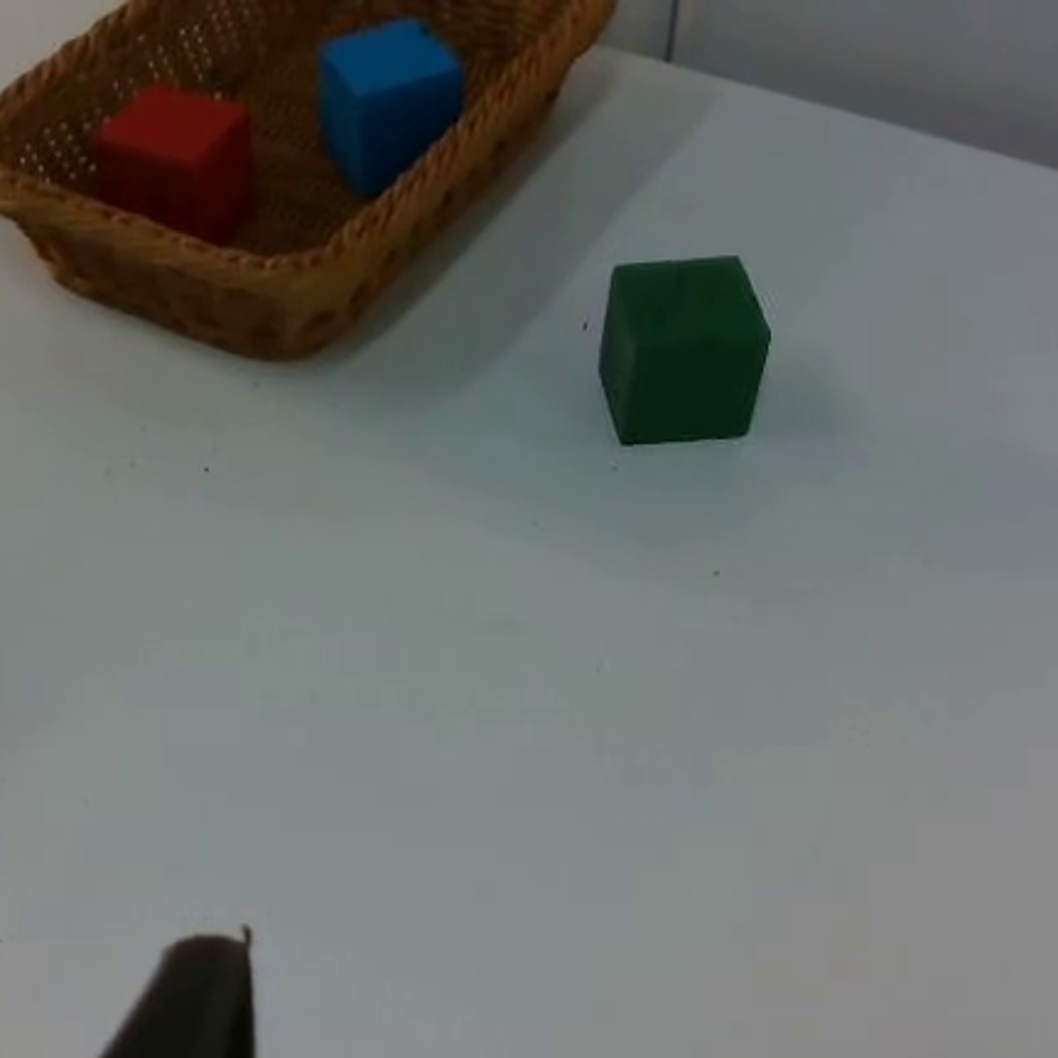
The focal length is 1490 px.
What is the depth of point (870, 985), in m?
0.425
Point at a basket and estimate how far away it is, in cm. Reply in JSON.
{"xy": [246, 293], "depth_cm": 57.8}
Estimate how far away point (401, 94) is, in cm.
64.2
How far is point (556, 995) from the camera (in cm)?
42.7
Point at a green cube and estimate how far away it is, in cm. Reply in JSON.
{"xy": [681, 349], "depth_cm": 54.3}
